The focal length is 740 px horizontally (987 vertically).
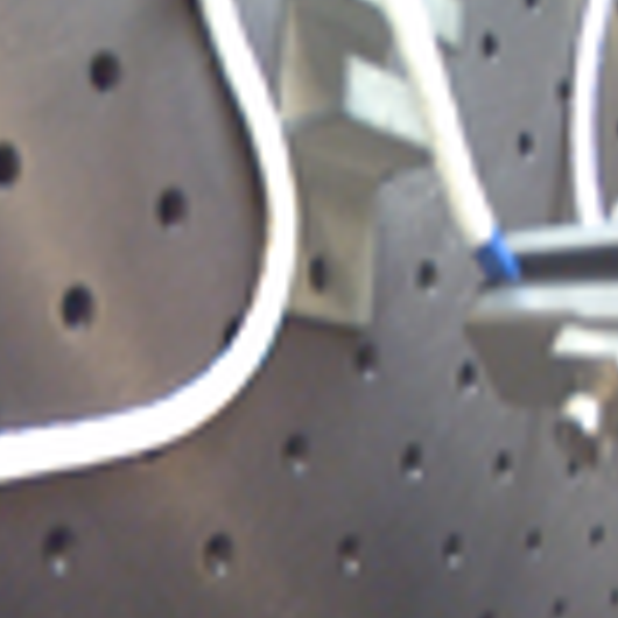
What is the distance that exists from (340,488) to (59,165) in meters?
0.083

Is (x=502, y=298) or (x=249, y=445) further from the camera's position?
(x=249, y=445)

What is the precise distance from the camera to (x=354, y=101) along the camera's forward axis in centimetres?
13.6

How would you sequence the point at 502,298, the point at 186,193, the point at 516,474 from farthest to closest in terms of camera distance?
the point at 516,474 > the point at 186,193 > the point at 502,298

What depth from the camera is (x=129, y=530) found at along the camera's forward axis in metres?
0.141

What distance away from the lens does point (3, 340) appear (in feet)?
0.418

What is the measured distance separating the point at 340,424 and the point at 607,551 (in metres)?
0.120

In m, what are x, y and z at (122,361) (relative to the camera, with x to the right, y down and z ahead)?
(-0.036, 0.008, 0.140)

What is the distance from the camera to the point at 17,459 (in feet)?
0.401

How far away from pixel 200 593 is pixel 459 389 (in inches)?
3.17

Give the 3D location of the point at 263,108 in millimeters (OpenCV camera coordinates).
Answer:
(-9, -31, 150)

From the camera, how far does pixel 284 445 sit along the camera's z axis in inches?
6.37

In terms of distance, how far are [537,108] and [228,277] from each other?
0.108 metres

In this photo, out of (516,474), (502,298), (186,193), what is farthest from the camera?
(516,474)

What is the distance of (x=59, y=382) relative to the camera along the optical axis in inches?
5.26

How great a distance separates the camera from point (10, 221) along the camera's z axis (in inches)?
5.04

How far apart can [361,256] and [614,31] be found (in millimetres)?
130

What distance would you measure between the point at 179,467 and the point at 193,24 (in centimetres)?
6.8

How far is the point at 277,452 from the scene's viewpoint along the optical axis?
0.160 m

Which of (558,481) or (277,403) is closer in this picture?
(277,403)

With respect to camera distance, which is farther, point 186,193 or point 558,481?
point 558,481

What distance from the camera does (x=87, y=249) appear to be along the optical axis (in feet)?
0.447

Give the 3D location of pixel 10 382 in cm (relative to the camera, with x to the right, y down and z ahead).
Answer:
(-5.5, 1.0, 12.8)
